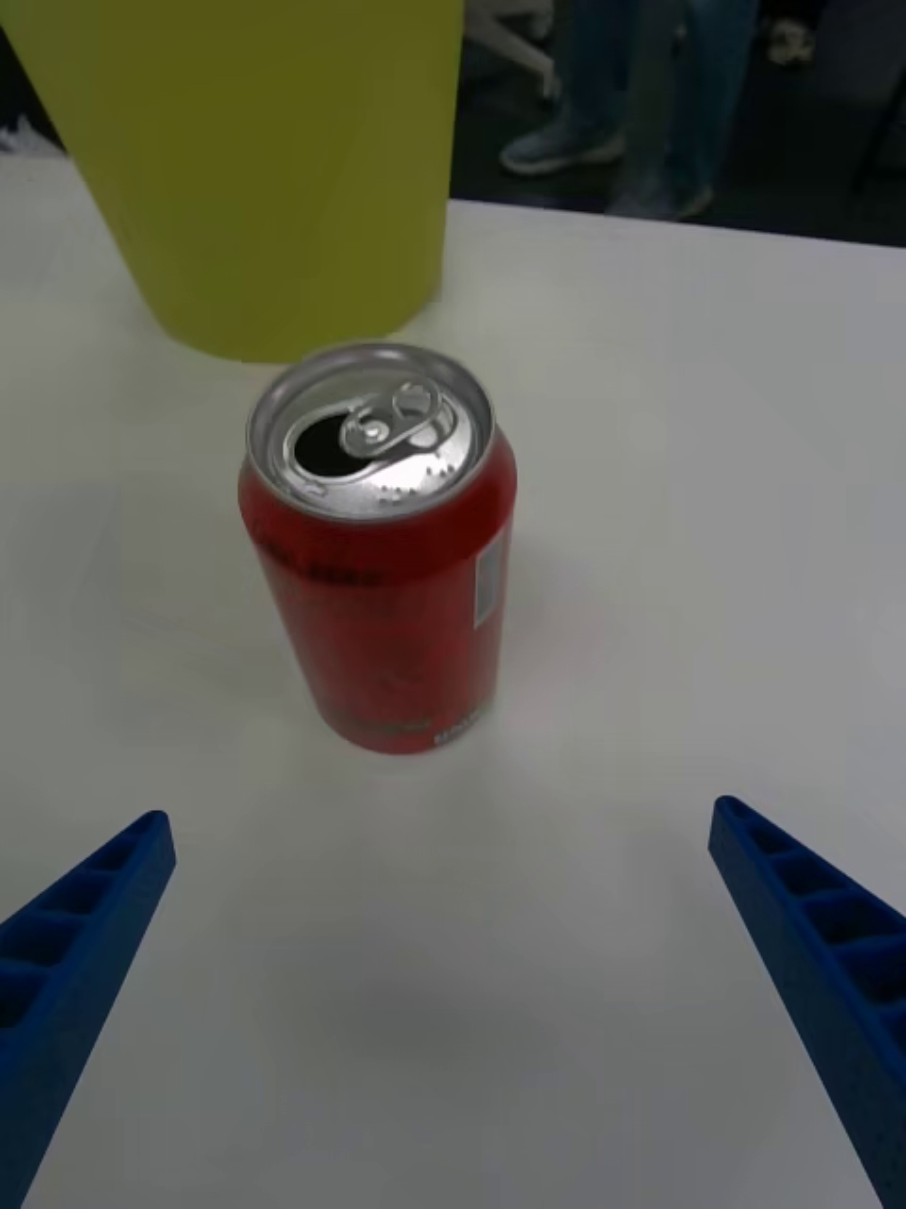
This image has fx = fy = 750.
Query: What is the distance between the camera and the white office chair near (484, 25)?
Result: 1.797 m
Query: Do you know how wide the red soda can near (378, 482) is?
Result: 0.062 m
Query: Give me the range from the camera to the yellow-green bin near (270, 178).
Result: 0.276 m
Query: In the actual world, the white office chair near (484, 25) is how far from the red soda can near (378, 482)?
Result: 2.168 m
